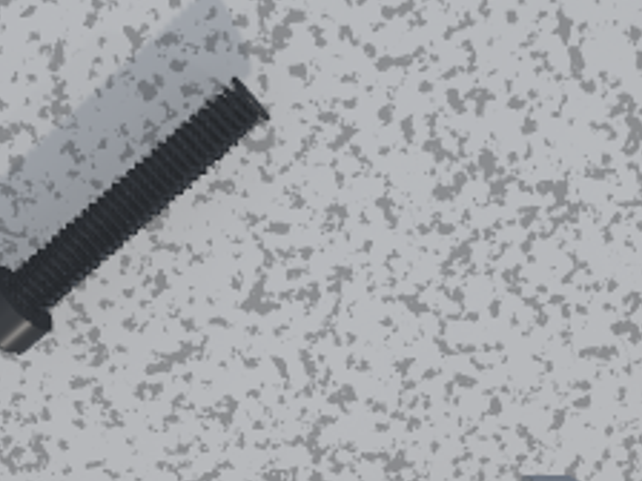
Operator: Camera-to-bolt at [107, 224] range?
Robot: 18.7 cm
Operator: I'd like the distance from the camera to pixel [568, 95].
Robot: 20.1 cm
Operator: Work out how far pixel [500, 38] is from the camera's viewpoint.
Robot: 19.7 cm
Operator: Would you say pixel [55, 24] sits under 43 cm away from the camera?
Robot: yes
Operator: What's the depth to pixel [107, 324]?
Robot: 20.4 cm
